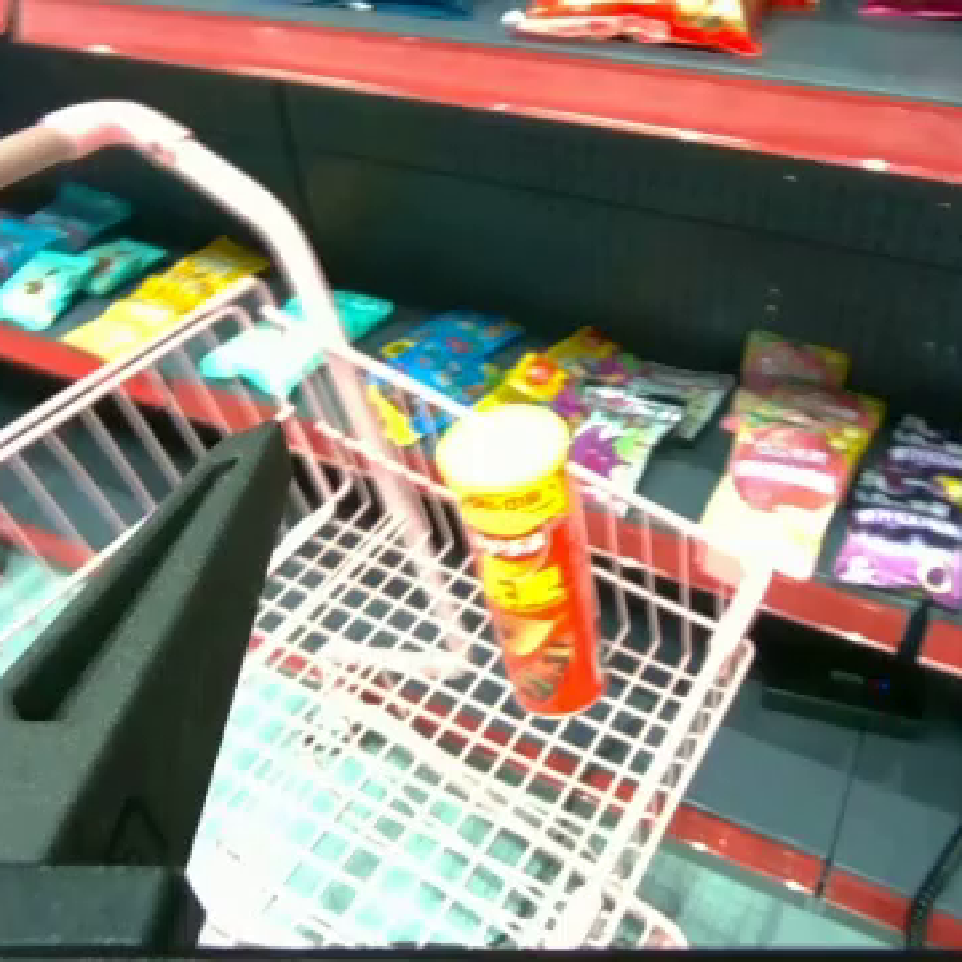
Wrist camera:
the red can near (527,578) width across	62 mm.
